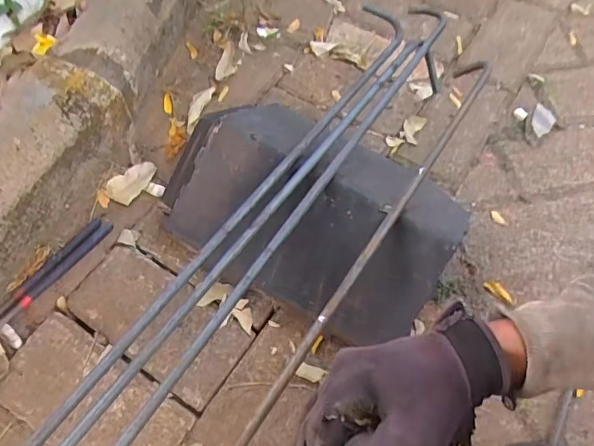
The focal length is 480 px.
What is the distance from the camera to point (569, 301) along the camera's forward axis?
0.340m

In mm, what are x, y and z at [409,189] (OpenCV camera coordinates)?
(117, -35, 503)

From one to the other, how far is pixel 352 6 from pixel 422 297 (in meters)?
0.498

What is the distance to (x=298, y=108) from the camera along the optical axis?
67.1cm

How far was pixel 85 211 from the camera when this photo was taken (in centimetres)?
59.9

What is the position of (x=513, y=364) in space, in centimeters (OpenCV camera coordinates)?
(13.9, 9.0, 30.9)

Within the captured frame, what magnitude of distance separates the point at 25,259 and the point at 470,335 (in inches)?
19.08

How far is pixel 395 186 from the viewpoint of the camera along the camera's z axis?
520 millimetres

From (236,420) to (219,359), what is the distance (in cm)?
6.5

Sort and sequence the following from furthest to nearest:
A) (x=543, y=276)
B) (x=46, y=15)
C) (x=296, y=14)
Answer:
1. (x=296, y=14)
2. (x=46, y=15)
3. (x=543, y=276)

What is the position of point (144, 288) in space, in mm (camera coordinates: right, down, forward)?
(-173, 75, 549)

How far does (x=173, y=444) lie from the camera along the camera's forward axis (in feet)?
1.594

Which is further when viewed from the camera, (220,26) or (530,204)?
(220,26)

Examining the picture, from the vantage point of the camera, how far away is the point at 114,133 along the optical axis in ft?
2.009

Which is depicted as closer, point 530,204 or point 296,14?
point 530,204

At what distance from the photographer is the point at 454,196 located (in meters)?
0.620

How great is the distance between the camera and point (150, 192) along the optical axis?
2.032 feet

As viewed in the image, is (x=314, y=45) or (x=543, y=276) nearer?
(x=543, y=276)

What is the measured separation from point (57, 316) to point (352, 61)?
0.525m

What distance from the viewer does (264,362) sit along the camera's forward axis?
1.721 ft

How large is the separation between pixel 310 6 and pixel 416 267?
487 mm

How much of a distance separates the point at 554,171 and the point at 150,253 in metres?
0.538

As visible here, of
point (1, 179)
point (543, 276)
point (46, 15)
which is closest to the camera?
point (1, 179)
